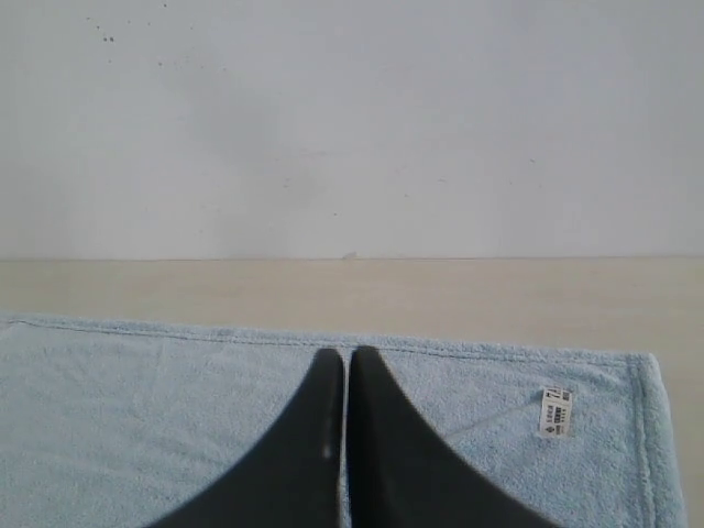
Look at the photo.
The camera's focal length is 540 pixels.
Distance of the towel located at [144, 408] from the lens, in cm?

Estimated at 49.5cm.

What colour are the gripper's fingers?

black

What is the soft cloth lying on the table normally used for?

drying things

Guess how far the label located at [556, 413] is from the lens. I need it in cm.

About 41.8cm.

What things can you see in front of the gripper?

a towel with a label, a table, a wall

